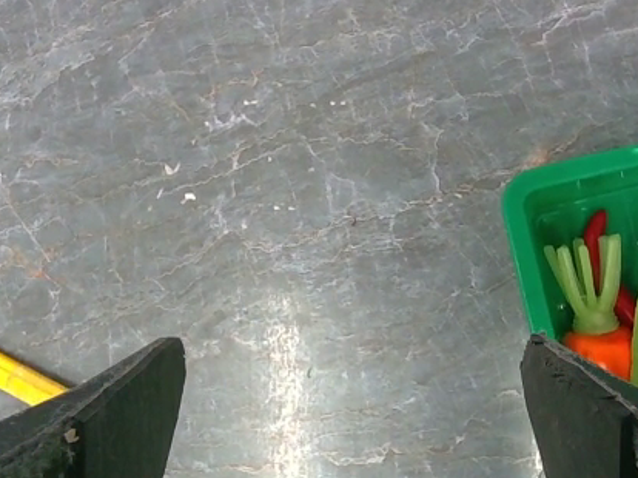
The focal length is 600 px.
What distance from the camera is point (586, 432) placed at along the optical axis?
103 millimetres

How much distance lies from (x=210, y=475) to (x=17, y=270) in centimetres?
21.2

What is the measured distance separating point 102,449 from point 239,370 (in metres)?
0.308

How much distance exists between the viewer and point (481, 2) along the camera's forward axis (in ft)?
1.231

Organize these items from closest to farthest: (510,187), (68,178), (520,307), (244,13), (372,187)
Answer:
(510,187) → (520,307) → (372,187) → (244,13) → (68,178)

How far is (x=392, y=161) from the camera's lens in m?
0.385

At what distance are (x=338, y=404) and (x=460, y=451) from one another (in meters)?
0.082

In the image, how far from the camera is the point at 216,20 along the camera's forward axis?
1.404 feet

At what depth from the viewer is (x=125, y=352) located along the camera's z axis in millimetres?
433

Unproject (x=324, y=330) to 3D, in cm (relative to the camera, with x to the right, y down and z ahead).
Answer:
(0.4, 6.0, 39.1)

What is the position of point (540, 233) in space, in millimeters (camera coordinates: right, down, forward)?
(130, -3, 346)

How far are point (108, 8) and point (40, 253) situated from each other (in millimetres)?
185

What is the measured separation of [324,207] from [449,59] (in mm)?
121

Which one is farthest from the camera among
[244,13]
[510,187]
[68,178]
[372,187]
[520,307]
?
[68,178]

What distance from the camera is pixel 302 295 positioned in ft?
1.302

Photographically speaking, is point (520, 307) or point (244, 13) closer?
point (520, 307)

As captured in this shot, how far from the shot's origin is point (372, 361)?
38.0cm

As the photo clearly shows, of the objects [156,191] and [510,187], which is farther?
[156,191]

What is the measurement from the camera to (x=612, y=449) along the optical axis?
92 millimetres

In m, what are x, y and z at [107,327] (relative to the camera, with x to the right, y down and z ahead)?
(-0.151, 0.064, 0.439)

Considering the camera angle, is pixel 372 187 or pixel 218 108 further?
pixel 218 108

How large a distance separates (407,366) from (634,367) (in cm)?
13.4

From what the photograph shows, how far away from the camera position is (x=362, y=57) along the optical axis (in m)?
0.395
